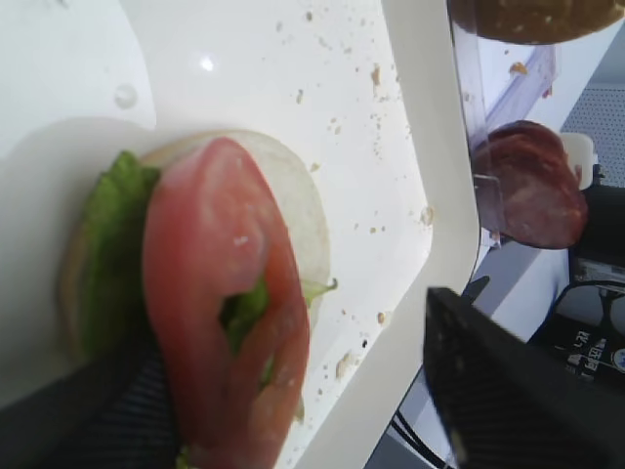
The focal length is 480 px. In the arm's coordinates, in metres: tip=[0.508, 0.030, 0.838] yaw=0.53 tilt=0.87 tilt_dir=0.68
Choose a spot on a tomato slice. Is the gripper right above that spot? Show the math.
Tomato slice: pixel (225, 409)
Going straight down, the gripper lands at: (282, 308)
Error right in the image ≈ -0.027 m
Error up in the image ≈ -0.011 m
Image right, in the arm's axes = (cos(yaw), sin(yaw)) = (cos(0.53), sin(0.53)) = (0.863, 0.506)
Image up, in the arm's axes = (-sin(yaw), cos(yaw)) = (-0.506, 0.863)
Move = error right × image right + error up × image up = -0.027 × (0.863, 0.506) + (-0.011) × (-0.506, 0.863) = (-0.018, -0.023) m
New position = tip + move = (0.508, 0.030) + (-0.018, -0.023) = (0.490, 0.007) m
Distance to move = √((-0.018)² + (-0.023)²) = 0.029 m
Lined up (within 0.02 m)? 0.029 ≥ 0.02, so no
